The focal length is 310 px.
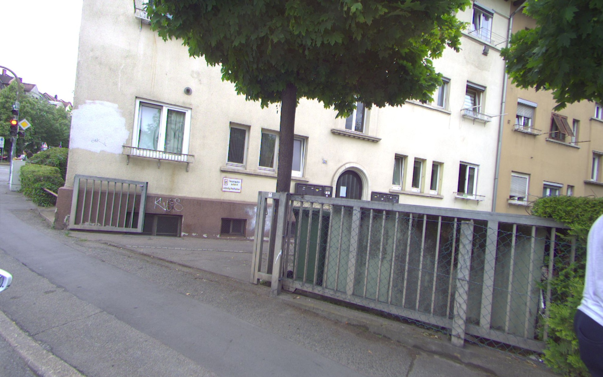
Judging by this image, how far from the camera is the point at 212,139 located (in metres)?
7.79

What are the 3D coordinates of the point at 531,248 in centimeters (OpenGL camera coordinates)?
(205, -45, -278)

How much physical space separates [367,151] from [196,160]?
5.15 meters

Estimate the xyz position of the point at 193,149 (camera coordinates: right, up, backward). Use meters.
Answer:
(-2.66, 1.12, -7.58)

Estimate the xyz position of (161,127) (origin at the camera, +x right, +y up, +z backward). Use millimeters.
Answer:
(-3349, 1573, -7330)

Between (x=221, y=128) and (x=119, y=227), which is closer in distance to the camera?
(x=119, y=227)

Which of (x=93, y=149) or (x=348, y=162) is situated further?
(x=348, y=162)

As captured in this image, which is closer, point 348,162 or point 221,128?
point 221,128

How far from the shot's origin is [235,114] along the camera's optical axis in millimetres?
7981

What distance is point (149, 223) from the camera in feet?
24.3

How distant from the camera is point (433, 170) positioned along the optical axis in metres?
11.5

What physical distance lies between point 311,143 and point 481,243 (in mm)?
6434

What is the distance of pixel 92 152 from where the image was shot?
6.71 meters

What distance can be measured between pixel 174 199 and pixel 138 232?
1025 mm

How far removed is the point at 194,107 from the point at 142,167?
6.08 ft

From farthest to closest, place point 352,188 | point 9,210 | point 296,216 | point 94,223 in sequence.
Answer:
1. point 352,188
2. point 9,210
3. point 94,223
4. point 296,216

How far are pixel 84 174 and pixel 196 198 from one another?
2.34m

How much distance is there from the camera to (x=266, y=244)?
807 cm

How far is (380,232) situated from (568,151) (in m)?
15.7

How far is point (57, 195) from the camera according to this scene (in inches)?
272

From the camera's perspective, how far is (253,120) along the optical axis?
26.8 ft

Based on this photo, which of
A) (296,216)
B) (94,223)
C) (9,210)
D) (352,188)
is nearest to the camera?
(296,216)

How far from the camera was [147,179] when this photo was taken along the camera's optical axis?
23.6 feet
